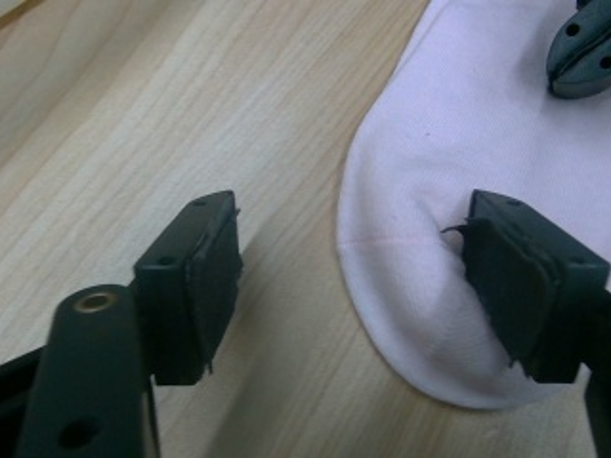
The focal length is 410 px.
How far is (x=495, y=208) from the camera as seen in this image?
0.085m

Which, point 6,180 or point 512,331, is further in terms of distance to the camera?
point 6,180

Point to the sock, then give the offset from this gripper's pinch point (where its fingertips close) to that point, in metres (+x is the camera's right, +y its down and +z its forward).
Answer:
[527, 151], offset (0.044, -0.027, -0.006)

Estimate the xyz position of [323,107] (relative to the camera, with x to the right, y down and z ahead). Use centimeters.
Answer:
(0.6, -3.7, 12.5)

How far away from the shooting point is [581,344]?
0.212 ft

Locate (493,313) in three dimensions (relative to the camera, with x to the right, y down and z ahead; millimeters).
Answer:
(38, 17, 82)

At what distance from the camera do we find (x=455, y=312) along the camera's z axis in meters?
0.088

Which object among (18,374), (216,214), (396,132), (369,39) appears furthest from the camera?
(369,39)

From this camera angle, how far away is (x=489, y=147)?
106 millimetres

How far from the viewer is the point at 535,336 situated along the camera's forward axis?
6.7 cm

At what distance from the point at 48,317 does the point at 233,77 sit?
84mm

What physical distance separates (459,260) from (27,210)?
112mm

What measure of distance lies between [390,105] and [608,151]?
0.193 ft

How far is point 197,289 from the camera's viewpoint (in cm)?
7.0

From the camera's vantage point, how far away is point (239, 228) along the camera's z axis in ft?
0.363

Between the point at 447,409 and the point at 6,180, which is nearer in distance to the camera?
the point at 447,409

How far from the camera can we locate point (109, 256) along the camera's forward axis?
0.352 ft

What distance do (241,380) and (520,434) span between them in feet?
0.212
